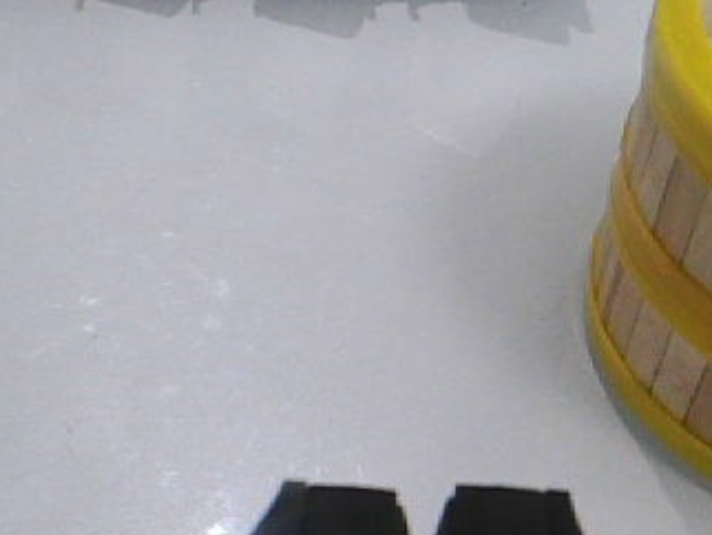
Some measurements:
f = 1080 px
Q1. which one is more distant the point at x=111, y=49 or the point at x=118, y=279
A1. The point at x=111, y=49

Q2. Checking: how far is the point at x=140, y=308 from the point at x=611, y=261?
A2. 0.190 meters

Q3. The point at x=326, y=202 closer than the point at x=611, y=261?
A3. No

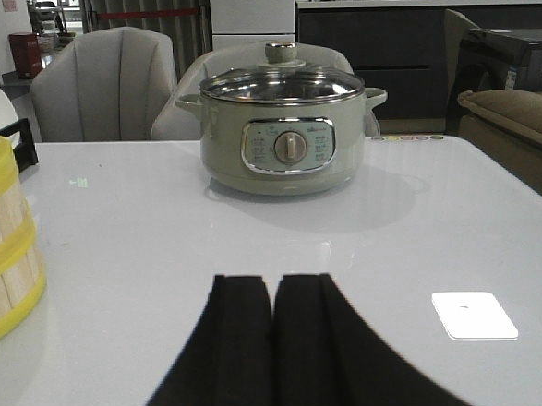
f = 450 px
Q4. which one is more distant the point at x=444, y=383 or the point at x=145, y=273
A4. The point at x=145, y=273

Q5. Checking: how far is the point at x=444, y=383 from the point at x=219, y=332?
A5. 0.297 meters

Q6. The point at x=124, y=304 closer than the point at x=509, y=368?
A6. No

